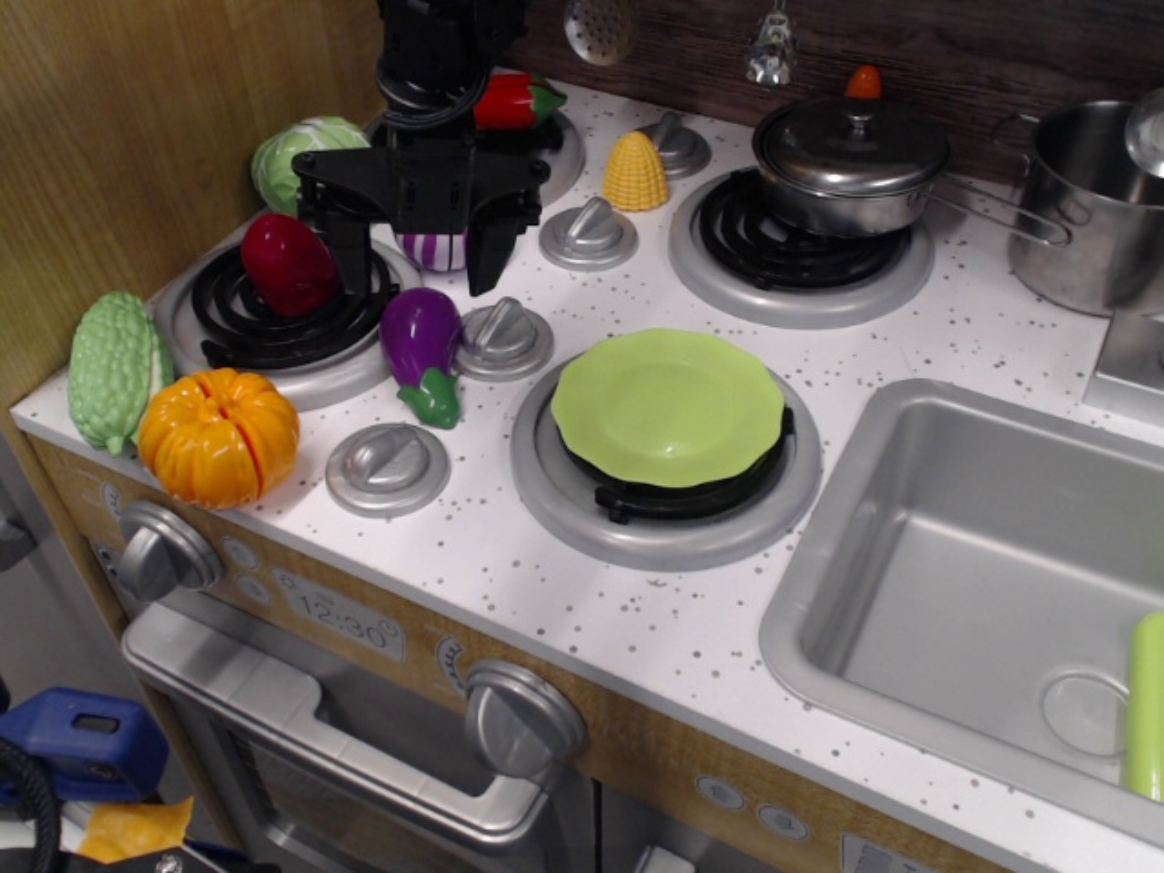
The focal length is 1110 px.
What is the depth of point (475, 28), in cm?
37.6
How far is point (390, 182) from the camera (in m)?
0.435
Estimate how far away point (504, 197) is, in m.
0.456
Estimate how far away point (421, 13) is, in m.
0.377
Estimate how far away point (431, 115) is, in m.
0.397
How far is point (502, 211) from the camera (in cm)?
45.6
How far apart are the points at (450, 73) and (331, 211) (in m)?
0.082
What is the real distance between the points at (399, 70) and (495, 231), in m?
0.082
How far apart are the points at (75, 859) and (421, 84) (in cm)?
27.3
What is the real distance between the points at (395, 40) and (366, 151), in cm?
6.2
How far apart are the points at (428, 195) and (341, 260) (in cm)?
6.8
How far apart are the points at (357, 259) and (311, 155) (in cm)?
4.6
